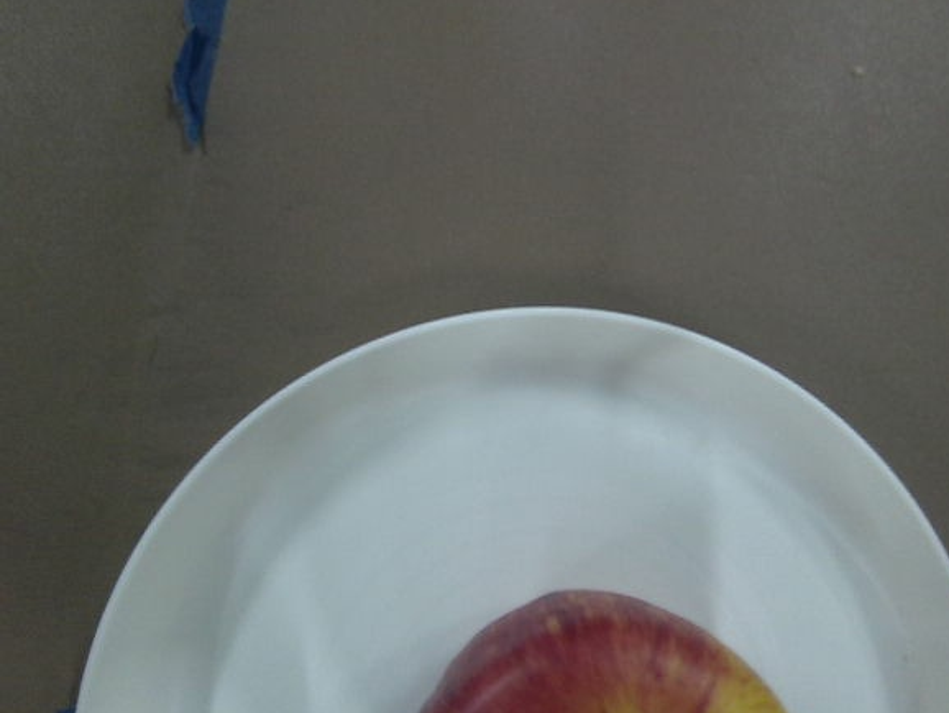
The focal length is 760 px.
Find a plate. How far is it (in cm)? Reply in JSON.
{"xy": [495, 470], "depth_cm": 17.3}
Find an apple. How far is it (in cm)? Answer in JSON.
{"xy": [606, 702], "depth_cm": 13.3}
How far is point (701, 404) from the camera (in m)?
0.17
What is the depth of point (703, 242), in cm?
18.7
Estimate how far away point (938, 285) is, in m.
0.19
